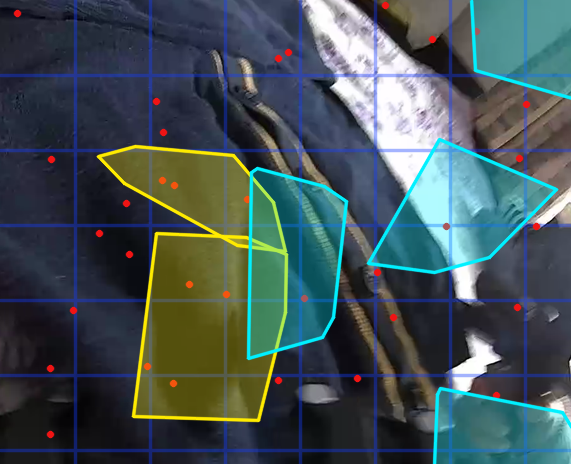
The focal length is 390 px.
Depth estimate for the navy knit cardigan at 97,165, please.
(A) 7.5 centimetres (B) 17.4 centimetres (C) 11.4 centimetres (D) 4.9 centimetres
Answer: C
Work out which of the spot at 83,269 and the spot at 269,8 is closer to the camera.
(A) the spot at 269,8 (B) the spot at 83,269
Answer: B
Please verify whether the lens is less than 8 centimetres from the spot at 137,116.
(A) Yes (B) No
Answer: B
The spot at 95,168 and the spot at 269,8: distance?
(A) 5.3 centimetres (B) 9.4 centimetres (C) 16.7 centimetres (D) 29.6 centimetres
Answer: D
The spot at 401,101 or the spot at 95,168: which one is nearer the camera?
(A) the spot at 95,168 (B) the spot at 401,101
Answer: A
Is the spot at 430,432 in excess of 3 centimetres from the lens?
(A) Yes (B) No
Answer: A
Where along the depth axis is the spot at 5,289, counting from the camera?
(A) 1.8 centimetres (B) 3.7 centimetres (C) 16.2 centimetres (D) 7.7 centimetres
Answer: D
